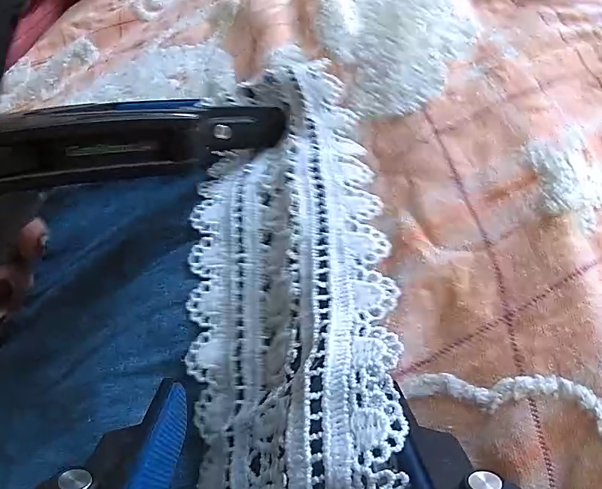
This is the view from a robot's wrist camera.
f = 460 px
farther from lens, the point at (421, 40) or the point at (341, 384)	The point at (421, 40)
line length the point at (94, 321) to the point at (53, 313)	29 millimeters
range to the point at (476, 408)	111 millimeters
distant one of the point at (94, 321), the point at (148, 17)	The point at (148, 17)
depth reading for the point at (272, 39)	255 millimeters
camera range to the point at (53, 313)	173 millimeters
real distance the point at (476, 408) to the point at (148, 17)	479 millimeters
